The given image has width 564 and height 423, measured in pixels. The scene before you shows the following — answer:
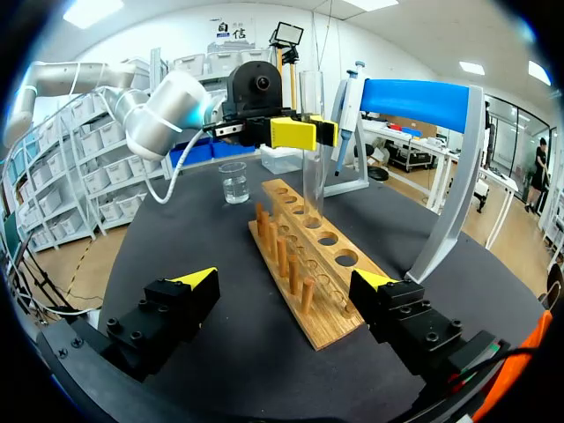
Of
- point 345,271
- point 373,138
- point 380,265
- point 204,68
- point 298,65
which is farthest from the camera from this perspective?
point 373,138

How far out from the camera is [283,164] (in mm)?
567

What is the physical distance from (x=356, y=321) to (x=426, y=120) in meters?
0.265

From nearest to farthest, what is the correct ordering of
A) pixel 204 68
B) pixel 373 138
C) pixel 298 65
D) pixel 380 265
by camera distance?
pixel 380 265 < pixel 204 68 < pixel 298 65 < pixel 373 138

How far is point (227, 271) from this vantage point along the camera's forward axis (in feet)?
0.816

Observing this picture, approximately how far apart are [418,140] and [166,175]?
252.9 cm

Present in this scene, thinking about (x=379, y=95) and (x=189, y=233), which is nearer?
(x=379, y=95)

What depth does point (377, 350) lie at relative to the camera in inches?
5.27

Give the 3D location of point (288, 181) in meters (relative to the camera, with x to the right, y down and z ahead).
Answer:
(0.008, -0.067, 0.517)

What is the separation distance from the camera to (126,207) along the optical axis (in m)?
1.475

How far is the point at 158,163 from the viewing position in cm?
162.1

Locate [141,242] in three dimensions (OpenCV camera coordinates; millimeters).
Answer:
(-303, 77, 298)

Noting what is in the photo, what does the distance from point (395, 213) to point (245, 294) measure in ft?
1.090

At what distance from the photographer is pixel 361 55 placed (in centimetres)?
216.4

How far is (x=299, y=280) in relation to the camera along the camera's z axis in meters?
0.214

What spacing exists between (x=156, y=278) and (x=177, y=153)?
5.221 feet

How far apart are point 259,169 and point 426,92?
53.7cm

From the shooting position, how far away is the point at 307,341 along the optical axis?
158 millimetres

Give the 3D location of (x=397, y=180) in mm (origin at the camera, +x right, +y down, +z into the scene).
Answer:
(1686, -386, 2417)

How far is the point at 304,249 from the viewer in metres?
0.265

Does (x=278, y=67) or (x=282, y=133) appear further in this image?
(x=278, y=67)

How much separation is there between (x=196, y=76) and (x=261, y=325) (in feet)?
6.212
